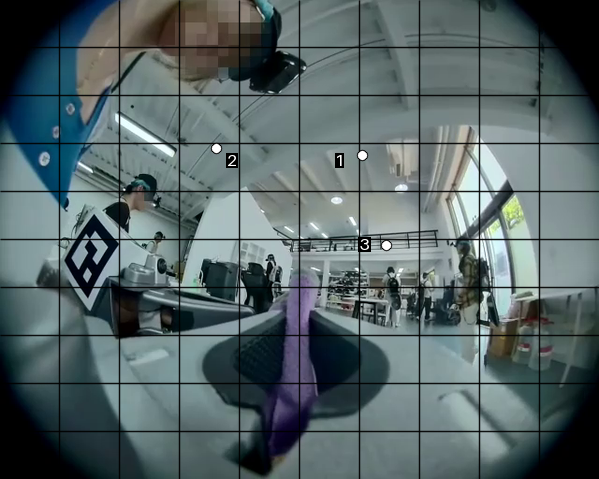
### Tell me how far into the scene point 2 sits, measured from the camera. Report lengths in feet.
6.1 feet.

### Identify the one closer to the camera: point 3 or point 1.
Point 1.

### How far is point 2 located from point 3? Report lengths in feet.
22.8 feet.

